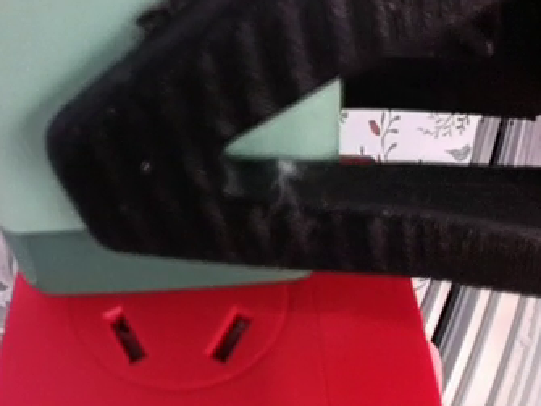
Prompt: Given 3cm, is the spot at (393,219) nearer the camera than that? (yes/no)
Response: no

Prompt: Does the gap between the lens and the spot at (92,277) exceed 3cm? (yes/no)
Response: yes

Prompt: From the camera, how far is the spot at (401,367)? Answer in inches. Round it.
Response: 3in

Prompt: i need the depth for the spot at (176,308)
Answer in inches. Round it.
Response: 3in

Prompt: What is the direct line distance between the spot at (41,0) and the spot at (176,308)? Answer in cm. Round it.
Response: 4cm

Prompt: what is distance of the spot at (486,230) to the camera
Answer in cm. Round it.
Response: 5cm

